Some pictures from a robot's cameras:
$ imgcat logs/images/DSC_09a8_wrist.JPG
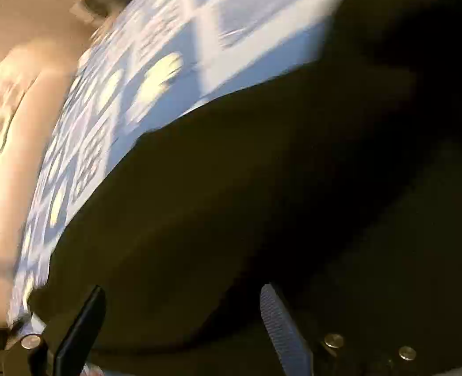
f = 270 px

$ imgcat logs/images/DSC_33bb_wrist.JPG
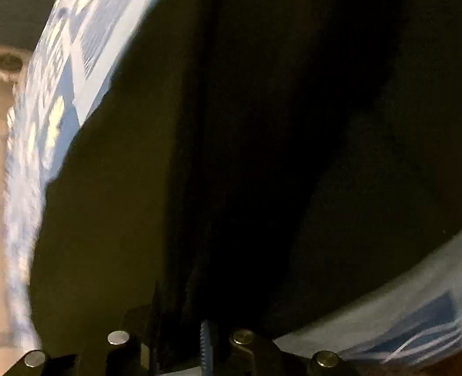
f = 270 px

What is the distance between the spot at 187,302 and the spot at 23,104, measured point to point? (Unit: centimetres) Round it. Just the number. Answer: 131
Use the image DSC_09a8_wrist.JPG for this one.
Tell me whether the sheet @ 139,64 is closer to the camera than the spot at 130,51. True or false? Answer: true
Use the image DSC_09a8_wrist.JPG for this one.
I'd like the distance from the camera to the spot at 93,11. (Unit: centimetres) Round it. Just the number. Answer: 184
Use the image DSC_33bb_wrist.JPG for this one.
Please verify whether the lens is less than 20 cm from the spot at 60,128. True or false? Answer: false
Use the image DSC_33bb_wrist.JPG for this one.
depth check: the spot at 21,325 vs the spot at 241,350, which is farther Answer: spot at 21,325
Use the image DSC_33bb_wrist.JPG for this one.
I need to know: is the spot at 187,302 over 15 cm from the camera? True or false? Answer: false
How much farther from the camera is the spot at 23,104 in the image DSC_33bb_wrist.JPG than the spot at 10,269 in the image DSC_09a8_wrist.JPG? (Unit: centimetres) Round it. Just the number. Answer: 19
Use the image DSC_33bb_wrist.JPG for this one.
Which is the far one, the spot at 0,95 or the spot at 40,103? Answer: spot at 0,95
